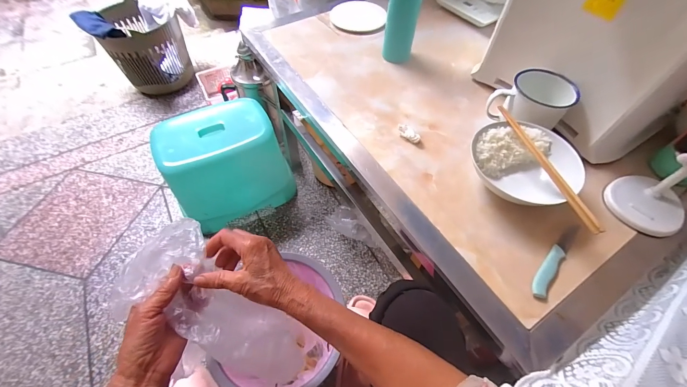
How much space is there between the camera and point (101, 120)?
1308 mm

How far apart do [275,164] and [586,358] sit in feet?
2.88

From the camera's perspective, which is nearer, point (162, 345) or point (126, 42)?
point (162, 345)

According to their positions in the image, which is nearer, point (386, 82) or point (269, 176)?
point (386, 82)

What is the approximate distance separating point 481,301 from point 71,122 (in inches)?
67.09

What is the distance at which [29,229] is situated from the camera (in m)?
1.00

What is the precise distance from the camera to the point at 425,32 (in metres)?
0.76

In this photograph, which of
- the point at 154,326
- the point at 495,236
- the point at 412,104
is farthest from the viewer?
the point at 412,104

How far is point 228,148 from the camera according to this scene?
2.829 feet

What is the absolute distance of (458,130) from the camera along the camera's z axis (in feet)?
1.78

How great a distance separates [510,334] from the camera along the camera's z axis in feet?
1.19

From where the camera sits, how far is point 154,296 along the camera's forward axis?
0.34m

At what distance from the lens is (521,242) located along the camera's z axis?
42.6cm

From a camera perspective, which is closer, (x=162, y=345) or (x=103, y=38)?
(x=162, y=345)

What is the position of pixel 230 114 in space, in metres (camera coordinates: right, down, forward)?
(-0.332, -0.231, 0.881)

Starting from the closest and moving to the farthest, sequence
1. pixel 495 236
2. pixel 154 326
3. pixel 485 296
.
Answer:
pixel 154 326
pixel 485 296
pixel 495 236

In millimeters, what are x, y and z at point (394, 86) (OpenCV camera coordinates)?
(106, -222, 621)

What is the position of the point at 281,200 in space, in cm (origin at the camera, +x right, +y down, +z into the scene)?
(-22.2, 2.5, 106.7)

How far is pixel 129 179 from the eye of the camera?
1126 millimetres

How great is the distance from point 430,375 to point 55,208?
1354 mm

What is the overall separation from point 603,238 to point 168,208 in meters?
1.17

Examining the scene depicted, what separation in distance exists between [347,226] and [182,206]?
0.51m

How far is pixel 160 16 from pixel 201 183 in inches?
35.92
